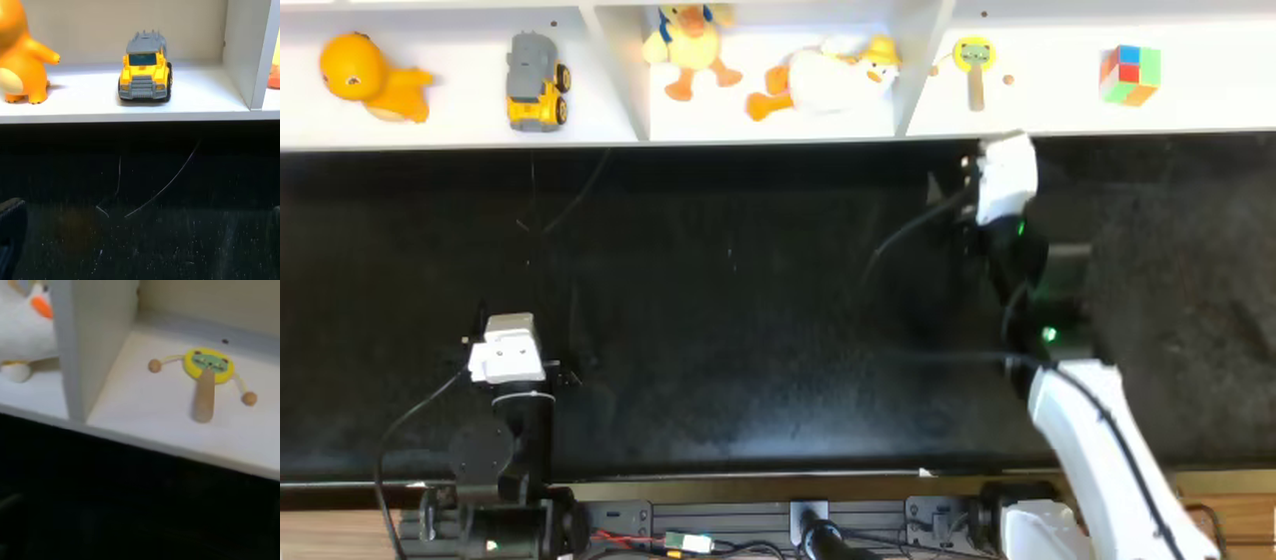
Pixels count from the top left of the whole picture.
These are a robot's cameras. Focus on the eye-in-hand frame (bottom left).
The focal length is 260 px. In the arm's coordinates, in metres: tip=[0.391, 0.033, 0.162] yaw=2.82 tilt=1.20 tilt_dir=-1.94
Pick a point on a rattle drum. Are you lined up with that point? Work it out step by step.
Rattle drum: pixel (205, 378)
Where the gripper would land, going straight down: (138, 544)
Gap right in the picture ≈ 0.053 m
Gap up in the picture ≈ 0.143 m
Picture right, in the arm's axes = (cos(yaw), sin(yaw)) = (cos(2.82), sin(2.82)) = (-0.949, 0.316)
Picture up, in the arm's axes = (-sin(yaw), cos(yaw)) = (-0.316, -0.949)
Move = gap right * picture right + gap up * picture up = 0.053 * (-0.949, 0.316) + 0.143 * (-0.316, -0.949) = (-0.095, -0.119) m
New position = tip + move = (0.391, 0.033) + (-0.095, -0.119) = (0.296, -0.086) m
Distance to move = sqrt((-0.095)^2 + (-0.119)^2) = 0.152 m
Lined up (within 0.02 m)? 0.152 >= 0.02, so no
